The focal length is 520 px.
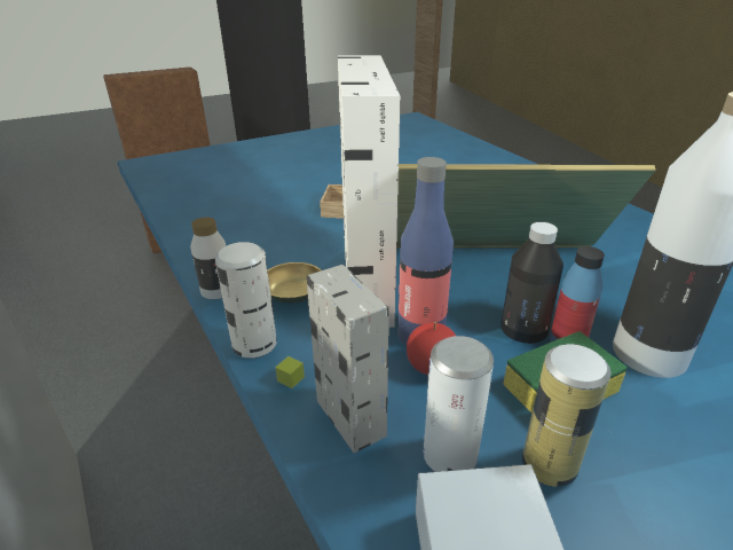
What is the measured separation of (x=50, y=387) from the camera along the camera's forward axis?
1.74 meters

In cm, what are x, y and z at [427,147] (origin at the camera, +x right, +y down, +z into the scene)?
(15.0, -31.1, 126.1)

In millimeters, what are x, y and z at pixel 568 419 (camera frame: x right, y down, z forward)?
(168, 120, 423)

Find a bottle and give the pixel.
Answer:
(533, 287)

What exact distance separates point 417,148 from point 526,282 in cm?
72.6

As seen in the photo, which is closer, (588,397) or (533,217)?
(588,397)

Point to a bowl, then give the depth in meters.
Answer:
(290, 281), 0.764 meters

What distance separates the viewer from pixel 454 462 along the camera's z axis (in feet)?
1.54

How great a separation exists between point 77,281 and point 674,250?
232.7 centimetres

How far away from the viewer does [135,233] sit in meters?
2.62

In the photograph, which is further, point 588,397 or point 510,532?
point 588,397

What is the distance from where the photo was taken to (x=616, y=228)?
2.962 ft

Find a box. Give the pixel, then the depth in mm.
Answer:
(370, 172), 559 mm

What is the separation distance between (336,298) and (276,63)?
1616mm

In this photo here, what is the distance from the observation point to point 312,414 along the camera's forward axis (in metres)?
0.56

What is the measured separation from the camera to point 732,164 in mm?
464

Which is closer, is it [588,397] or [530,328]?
[588,397]

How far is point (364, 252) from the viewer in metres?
0.61

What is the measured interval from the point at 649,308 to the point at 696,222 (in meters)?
0.11

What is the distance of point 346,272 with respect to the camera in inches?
19.12
